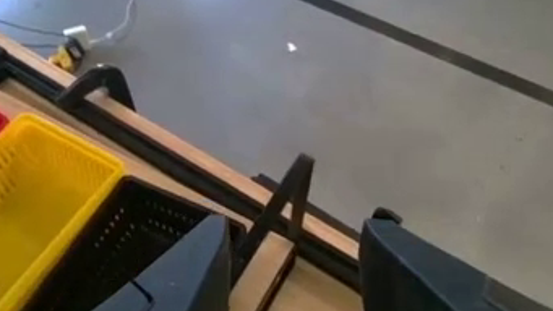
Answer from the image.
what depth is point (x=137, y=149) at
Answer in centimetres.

About 55.4 cm.

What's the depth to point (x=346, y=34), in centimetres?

About 206.6 cm.

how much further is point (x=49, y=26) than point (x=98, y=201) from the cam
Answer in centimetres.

About 163.9 cm.

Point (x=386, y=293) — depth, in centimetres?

About 9.0 cm.

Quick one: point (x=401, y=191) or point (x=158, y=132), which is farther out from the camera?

Point (x=401, y=191).

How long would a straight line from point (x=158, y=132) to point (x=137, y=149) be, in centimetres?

About 3.7 cm.

